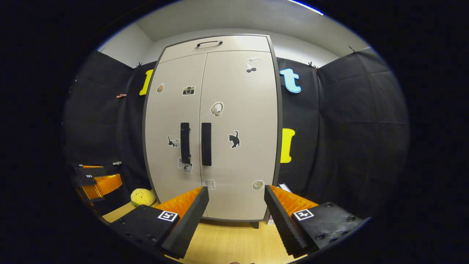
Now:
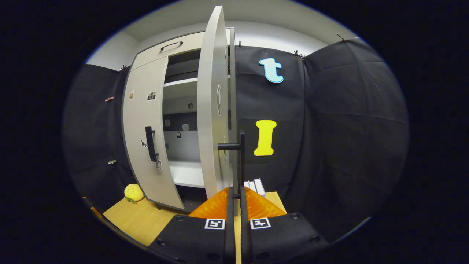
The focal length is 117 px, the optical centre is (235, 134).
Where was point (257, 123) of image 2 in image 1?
hidden
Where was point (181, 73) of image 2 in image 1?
hidden
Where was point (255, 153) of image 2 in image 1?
hidden
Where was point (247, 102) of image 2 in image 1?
hidden
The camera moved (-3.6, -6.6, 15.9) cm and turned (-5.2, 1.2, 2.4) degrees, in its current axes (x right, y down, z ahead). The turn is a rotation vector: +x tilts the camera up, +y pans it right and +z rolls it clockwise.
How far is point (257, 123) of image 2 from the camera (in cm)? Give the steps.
In image 1: hidden, so can't triangulate
Depth ≈ 92.1 cm
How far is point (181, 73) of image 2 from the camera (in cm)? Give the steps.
In image 1: hidden, so can't triangulate
Depth ≈ 61.1 cm
